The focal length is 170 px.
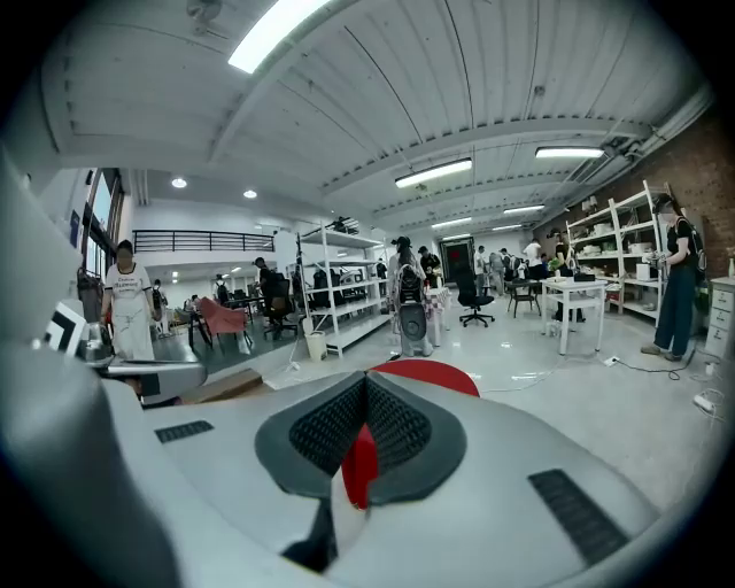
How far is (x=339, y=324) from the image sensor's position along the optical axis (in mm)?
3289

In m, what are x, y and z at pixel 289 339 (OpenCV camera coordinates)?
(-1.190, 0.757, 2.449)

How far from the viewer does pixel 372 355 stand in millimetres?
2272

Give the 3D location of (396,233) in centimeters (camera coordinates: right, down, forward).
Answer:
(88.6, -175.0, 524.8)

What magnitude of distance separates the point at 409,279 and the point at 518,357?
151.3 cm

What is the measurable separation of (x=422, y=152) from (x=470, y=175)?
1.52 m

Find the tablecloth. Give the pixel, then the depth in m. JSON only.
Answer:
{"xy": [435, 301], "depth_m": 2.164}

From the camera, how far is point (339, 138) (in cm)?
170.2

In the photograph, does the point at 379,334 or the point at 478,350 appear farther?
the point at 379,334

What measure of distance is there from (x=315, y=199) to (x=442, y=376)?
10.456 ft

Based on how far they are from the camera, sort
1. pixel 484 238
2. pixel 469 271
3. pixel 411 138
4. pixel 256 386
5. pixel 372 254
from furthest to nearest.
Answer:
pixel 484 238
pixel 372 254
pixel 469 271
pixel 411 138
pixel 256 386

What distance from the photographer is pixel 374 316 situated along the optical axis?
12.551 ft

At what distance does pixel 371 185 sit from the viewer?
3.01 metres

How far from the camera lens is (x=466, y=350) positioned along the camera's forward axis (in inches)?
75.78

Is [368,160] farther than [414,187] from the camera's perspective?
No

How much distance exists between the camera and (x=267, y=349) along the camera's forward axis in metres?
2.06

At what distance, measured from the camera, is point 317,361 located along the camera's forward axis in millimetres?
2235

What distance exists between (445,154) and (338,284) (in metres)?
2.79
